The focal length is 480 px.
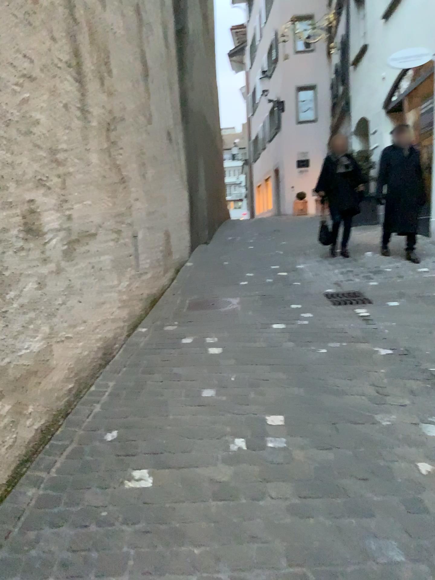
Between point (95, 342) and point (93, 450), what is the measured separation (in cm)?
94

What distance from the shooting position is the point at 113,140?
3615 millimetres

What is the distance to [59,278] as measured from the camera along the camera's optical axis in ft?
8.19

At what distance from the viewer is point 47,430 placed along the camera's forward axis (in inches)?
88.7

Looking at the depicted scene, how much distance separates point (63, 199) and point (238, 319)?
1.95m

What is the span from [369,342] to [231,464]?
5.89 feet

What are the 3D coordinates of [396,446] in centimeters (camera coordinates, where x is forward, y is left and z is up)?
(216, -80, -73)

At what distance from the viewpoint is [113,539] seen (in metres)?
1.65

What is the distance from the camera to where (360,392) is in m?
2.69

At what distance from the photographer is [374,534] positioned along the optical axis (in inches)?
64.8

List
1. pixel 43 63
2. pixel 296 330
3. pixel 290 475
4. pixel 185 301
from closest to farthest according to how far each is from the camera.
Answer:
pixel 290 475
pixel 43 63
pixel 296 330
pixel 185 301

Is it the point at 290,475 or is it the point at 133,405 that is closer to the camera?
the point at 290,475

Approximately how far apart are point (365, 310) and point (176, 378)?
6.64 feet

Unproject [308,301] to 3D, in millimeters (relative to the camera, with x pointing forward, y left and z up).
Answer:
(4566, -867, -168)

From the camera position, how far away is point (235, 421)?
240 centimetres

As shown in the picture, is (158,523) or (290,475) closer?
(158,523)

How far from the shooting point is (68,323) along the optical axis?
259 cm

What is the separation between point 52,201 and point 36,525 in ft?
4.89

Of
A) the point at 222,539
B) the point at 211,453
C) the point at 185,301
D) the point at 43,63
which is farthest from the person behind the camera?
the point at 185,301

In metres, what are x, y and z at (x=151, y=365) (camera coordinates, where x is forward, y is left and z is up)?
(3.17, 0.43, -0.53)

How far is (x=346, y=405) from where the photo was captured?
254 cm

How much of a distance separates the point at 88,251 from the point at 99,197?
456 millimetres

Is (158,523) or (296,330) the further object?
(296,330)
